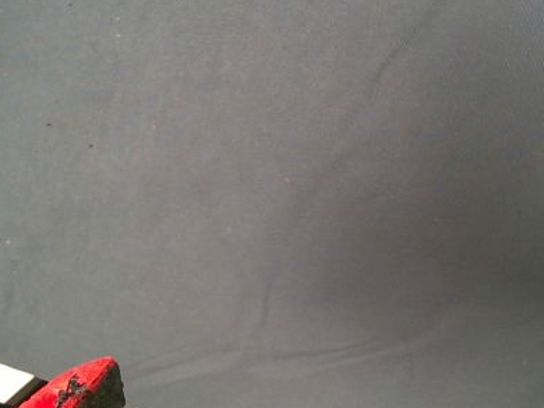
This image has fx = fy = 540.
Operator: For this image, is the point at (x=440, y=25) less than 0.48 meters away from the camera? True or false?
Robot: True
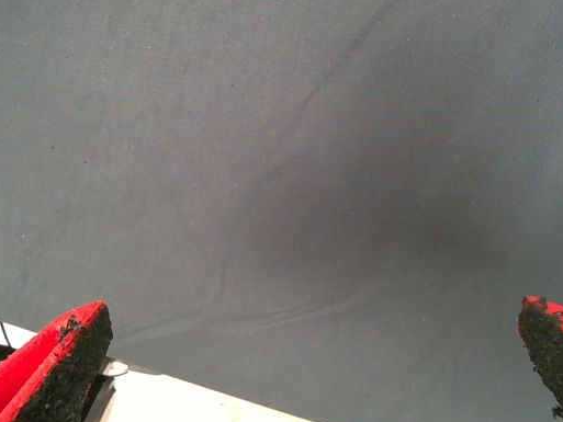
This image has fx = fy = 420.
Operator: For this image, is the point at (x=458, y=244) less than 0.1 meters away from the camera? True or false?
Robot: False
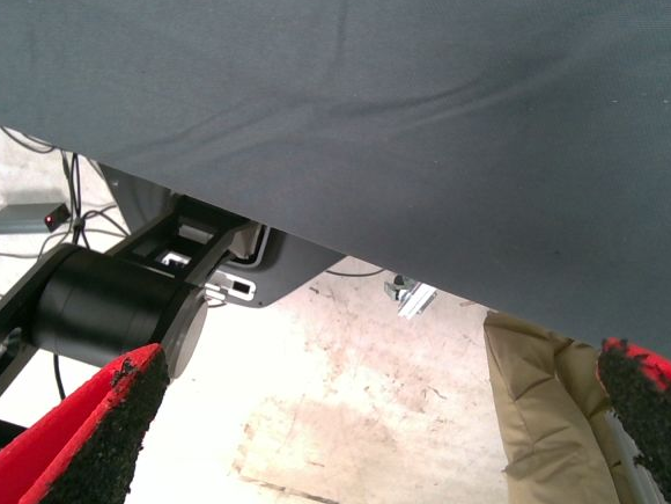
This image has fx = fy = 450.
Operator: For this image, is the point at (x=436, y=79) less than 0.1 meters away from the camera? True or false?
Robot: False
